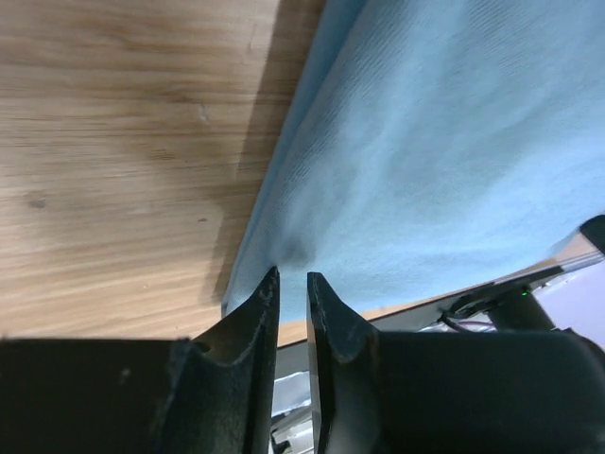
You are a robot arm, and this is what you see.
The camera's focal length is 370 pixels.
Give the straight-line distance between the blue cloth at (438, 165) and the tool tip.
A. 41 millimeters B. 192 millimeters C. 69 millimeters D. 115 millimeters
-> C
